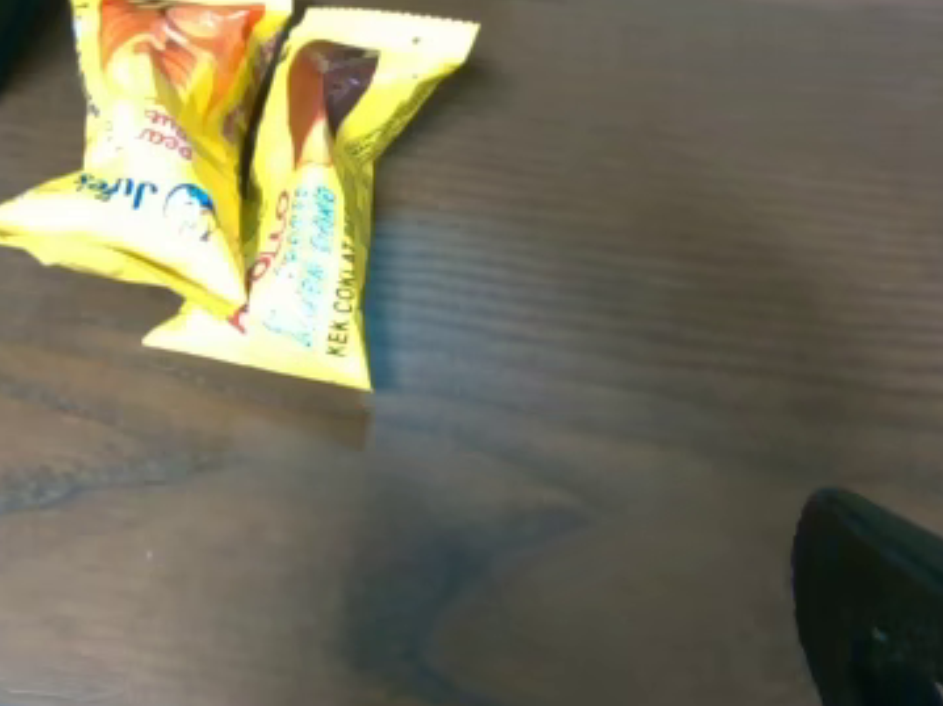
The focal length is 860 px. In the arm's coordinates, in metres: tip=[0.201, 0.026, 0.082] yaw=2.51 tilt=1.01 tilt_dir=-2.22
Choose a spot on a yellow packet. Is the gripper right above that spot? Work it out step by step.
Yellow packet: at (366, 64)
Where the gripper would land: (356, 672)
Offset right in the picture ≈ 0.000 m
Offset up in the picture ≈ 0.137 m
Picture right, in the arm's axes = (cos(yaw), sin(yaw)) = (cos(2.51), sin(2.51)) = (-0.807, 0.590)
Picture up, in the arm's axes = (-sin(yaw), cos(yaw)) = (-0.590, -0.807)
Move = offset right · picture right + offset up · picture up = 0.000 · (-0.807, 0.590) + 0.137 · (-0.590, -0.807) = (-0.081, -0.111) m
Target = tip + move = (0.201, 0.026) + (-0.081, -0.111) = (0.120, -0.085) m
Length of the move = √((-0.081)² + (-0.111)²) = 0.137 m
Lined up (within 0.02 m)? 0.137 ≥ 0.02, so no
